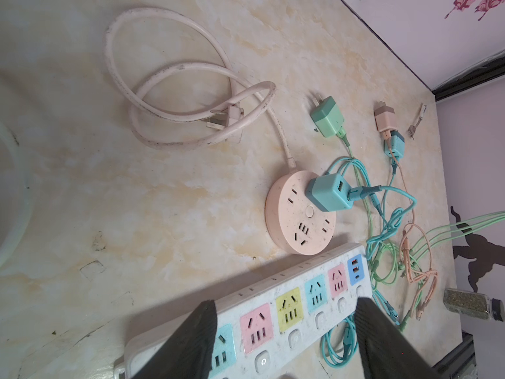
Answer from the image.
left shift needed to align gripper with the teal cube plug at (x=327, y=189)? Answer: no
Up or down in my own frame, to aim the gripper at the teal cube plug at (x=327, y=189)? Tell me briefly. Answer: You'd move down.
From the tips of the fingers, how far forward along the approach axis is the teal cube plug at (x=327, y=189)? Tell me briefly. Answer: It's 16.0 centimetres.
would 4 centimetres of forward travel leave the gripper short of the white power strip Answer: yes
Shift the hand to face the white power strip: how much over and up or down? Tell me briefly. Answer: Translate 1.0 centimetres left and 12.7 centimetres down.
